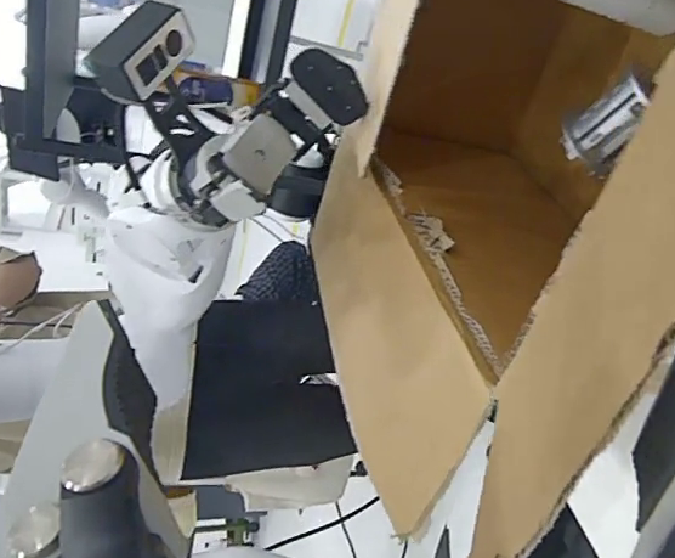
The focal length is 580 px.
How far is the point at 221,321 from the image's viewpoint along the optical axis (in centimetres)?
109.4

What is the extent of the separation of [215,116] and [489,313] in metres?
0.282

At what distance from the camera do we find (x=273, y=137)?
1.407ft

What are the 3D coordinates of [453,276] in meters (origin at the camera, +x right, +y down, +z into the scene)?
(0.062, 0.003, 0.319)

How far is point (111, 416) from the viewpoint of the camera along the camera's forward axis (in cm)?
9.6

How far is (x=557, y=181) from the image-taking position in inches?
17.83

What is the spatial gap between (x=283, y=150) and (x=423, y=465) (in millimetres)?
241

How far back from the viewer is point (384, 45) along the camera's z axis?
400 millimetres

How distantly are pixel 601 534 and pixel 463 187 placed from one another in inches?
10.60

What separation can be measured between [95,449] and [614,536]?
1.357 ft

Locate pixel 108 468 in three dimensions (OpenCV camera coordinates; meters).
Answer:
(-0.030, 0.025, 0.084)

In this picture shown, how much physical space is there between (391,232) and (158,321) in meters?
0.367

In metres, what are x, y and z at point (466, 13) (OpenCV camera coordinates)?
(0.098, -0.203, 0.441)

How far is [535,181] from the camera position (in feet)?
1.545

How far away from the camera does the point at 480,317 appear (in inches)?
11.55

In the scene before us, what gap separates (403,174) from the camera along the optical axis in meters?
0.423

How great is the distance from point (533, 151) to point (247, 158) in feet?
0.791

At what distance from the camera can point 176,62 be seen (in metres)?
0.433
